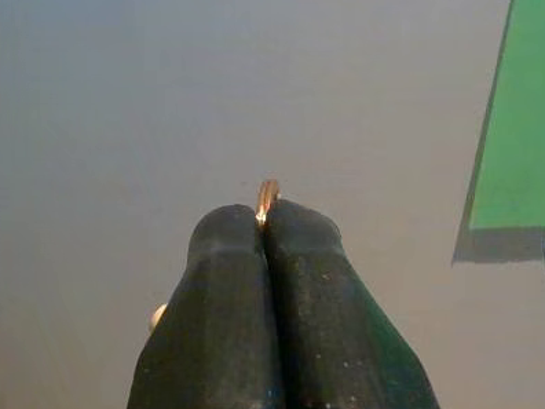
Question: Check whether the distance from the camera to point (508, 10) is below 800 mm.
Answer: Yes

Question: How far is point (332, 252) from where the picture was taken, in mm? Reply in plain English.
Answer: The distance from the camera to point (332, 252) is 78 mm.

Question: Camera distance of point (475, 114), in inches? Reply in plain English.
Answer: Seen from the camera, point (475, 114) lies at a depth of 25.4 in.

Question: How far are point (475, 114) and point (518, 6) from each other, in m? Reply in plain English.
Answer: Measured point to point, point (475, 114) and point (518, 6) are 0.120 m apart.

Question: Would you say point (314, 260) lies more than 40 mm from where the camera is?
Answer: Yes

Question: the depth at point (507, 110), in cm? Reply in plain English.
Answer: From the lens, point (507, 110) is about 64.8 cm away.

